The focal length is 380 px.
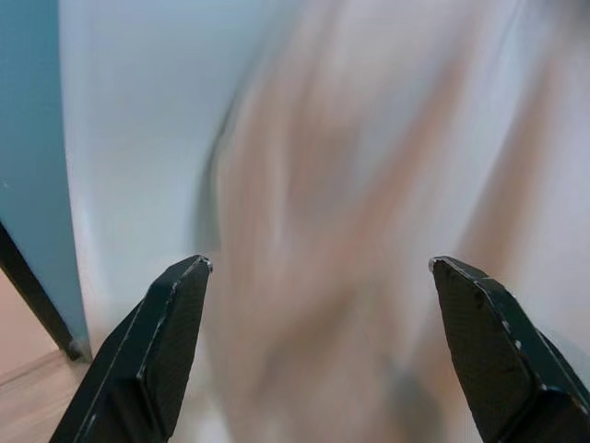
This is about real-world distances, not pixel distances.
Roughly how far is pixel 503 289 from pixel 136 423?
8.3 cm

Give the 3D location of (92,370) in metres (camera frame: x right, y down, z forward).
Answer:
(-0.037, 0.027, 0.068)

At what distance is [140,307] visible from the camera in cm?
8.2

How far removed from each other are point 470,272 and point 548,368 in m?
0.031

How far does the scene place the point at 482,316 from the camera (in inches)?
3.36

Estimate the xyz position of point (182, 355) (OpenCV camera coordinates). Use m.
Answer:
(-0.027, 0.032, 0.087)

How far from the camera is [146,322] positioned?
7.5 cm

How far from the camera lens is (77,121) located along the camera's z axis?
267 millimetres

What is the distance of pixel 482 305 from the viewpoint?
86mm

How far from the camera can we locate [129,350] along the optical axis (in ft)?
0.235

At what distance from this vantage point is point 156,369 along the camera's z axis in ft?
0.238

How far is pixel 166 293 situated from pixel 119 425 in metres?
0.026

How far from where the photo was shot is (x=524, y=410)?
0.231 ft

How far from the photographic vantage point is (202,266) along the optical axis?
0.364ft

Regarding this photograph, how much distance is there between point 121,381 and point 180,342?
0.063ft

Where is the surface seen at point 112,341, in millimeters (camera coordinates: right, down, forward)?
(-37, 24, 74)
